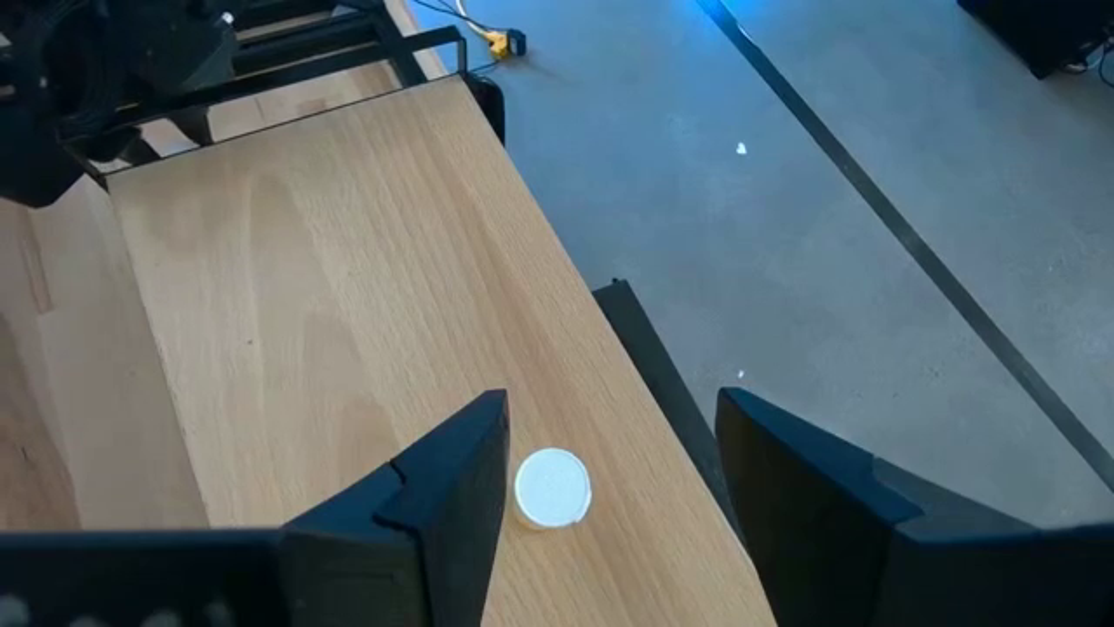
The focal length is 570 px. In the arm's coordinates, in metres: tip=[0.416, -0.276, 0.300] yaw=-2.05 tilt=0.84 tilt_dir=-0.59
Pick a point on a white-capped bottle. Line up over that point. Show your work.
White-capped bottle: pixel (556, 488)
Where the gripper would land: (566, 493)
Gap right in the picture ~ -0.003 m
Gap up in the picture ~ 0.002 m
Picture right, in the arm's axes = (cos(yaw), sin(yaw)) = (cos(-2.05), sin(-2.05)) = (-0.461, -0.887)
Picture up, in the arm's axes = (-sin(yaw), cos(yaw)) = (0.887, -0.461)
Move = gap right * picture right + gap up * picture up = -0.003 * (-0.461, -0.887) + 0.002 * (0.887, -0.461) = (0.003, 0.002) m
Goal = tip + move = (0.416, -0.276) + (0.003, 0.002) = (0.419, -0.274) m
Distance to move = sqrt(0.003**2 + 0.002**2) = 0.004 m
Lined up before moving (within 0.02 m)? 0.004 < 0.02, so yes
